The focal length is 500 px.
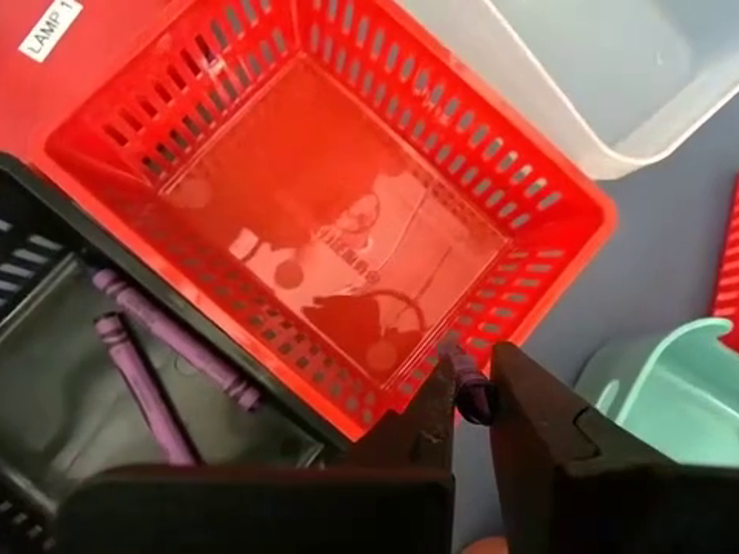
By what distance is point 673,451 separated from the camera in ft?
0.677

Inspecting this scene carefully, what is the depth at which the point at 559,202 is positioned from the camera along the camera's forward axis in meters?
0.174

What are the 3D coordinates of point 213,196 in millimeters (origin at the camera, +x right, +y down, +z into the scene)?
(-63, -33, 207)

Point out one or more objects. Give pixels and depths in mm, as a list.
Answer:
- red slotted plastic basket (324, 231): 210 mm
- black slotted basket (0, 293): 191 mm
- short purple crayon (468, 383): 87 mm

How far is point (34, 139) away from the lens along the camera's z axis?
0.150 metres

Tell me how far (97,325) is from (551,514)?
18.9 cm

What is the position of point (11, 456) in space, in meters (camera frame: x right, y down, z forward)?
(-0.134, 0.068, 0.195)

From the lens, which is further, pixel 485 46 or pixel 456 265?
pixel 456 265

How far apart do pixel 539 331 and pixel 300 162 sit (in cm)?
12.5

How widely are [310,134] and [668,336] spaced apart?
15.7 cm

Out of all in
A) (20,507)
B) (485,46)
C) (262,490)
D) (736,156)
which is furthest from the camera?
(736,156)

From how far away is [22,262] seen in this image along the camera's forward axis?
0.621 ft

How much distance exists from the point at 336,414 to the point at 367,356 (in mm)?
61

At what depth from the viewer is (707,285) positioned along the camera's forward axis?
0.220 meters

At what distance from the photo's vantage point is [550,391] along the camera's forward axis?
0.078 metres

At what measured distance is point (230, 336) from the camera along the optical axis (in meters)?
0.148

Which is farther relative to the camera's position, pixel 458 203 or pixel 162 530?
pixel 458 203

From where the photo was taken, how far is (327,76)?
21.4 centimetres
